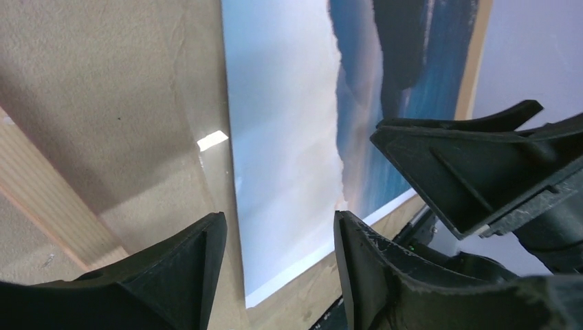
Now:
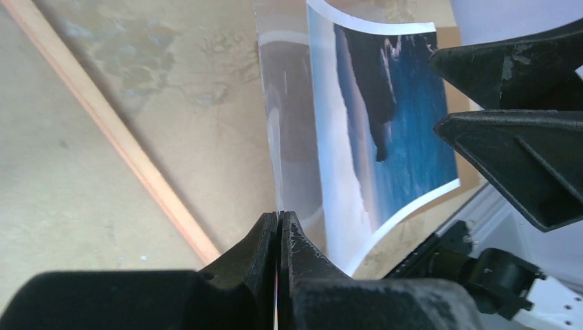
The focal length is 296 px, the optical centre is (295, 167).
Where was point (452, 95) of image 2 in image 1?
[467, 69]
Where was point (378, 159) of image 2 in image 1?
hidden
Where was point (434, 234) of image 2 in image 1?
[409, 224]
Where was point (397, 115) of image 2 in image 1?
[421, 82]
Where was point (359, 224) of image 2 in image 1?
hidden
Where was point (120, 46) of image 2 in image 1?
out of view
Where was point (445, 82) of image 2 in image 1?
[467, 51]
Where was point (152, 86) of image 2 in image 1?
out of view
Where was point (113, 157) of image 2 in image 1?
out of view
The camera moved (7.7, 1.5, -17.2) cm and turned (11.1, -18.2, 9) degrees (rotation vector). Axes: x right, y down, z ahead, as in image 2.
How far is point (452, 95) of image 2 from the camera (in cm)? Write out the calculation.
In image 1: (467, 69)
Lens distortion: small
Corrected for the turn = (467, 69) rotated by (-11.1, 18.2, -9) degrees = (590, 73)
Disparity in x = 590 − 452 = 138 px
Pixels from centre = 590 − 295 = 295 px
Depth = (focal length × move right − pixels from centre × move ahead) / disparity = (296 × 7.7 − 295 × (-17.2)) / 138 = (2279.2 − (-5074)) / 138 = 7353.2 / 138 = 53.3 cm
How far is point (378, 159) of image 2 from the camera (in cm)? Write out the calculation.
In image 1: hidden, so can't triangulate
Depth ≈ 45.4 cm
